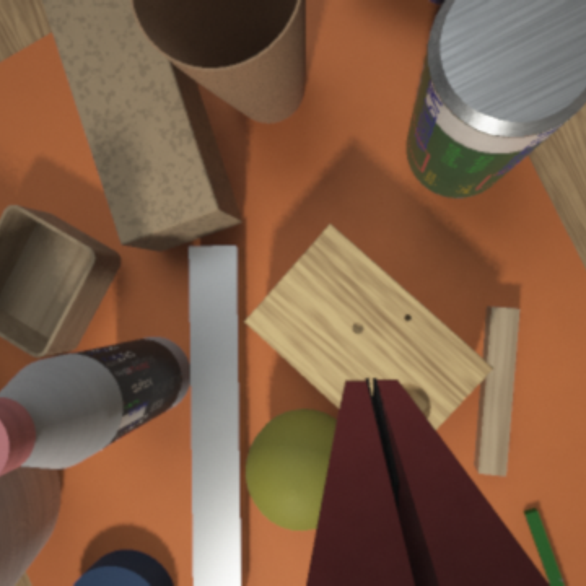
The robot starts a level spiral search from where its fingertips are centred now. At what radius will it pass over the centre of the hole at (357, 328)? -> 1.0 cm
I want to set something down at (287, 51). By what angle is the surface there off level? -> 83°
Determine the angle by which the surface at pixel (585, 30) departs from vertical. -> 90°
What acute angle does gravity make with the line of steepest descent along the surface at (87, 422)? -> 25°
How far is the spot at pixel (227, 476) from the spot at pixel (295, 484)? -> 7.5 cm
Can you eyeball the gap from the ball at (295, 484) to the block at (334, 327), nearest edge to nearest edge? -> 1.0 cm
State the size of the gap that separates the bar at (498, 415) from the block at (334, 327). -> 0.5 cm
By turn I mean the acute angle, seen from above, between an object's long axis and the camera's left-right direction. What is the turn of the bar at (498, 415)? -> 86°
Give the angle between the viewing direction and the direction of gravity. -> 10°
